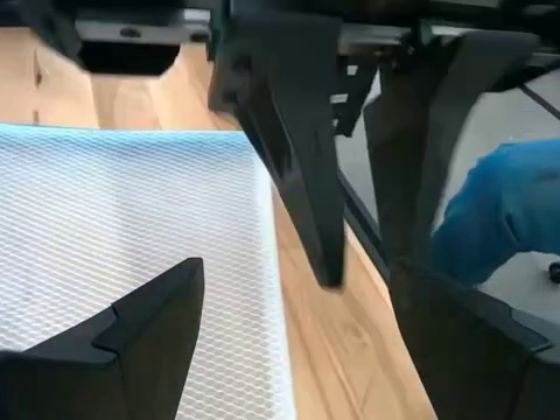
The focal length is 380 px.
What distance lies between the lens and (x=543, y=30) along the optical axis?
129 mm

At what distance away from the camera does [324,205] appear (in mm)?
109

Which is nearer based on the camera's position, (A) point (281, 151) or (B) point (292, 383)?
(A) point (281, 151)

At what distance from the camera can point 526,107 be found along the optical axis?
1.903m

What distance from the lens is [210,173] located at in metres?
0.256

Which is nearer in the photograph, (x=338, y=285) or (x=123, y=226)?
(x=338, y=285)

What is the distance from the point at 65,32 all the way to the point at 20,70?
24.6cm

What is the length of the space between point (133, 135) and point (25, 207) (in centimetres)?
8.7

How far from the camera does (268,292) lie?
0.205 meters

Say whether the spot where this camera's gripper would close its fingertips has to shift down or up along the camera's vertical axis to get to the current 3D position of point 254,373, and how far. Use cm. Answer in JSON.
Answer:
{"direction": "down", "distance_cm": 5.7}

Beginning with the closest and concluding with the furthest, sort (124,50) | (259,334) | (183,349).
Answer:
(183,349) → (124,50) → (259,334)

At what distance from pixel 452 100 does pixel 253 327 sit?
13.5cm

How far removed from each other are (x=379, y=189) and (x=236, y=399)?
111 mm

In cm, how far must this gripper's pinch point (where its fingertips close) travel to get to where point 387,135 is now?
6.0

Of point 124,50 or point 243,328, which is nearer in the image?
point 124,50

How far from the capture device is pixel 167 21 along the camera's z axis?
0.107 metres

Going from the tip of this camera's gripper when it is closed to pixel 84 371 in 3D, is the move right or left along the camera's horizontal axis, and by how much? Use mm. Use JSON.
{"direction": "left", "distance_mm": 31}

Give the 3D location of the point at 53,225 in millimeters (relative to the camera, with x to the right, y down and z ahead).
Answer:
(-128, 9, 207)

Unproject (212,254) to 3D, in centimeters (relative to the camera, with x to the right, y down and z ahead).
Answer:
(-3.8, 2.6, 21.4)

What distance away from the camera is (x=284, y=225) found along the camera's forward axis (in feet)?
0.778

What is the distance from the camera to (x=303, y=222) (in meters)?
0.114

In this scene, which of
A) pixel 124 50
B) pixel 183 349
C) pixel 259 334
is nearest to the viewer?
pixel 183 349

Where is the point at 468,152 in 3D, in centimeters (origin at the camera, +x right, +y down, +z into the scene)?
(76.3, -23.4, 155.9)

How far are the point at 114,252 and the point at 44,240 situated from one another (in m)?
0.039

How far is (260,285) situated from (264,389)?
0.054m

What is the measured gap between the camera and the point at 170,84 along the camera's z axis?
0.317m

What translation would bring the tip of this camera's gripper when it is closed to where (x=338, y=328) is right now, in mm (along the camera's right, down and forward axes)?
(25, 42, 89)
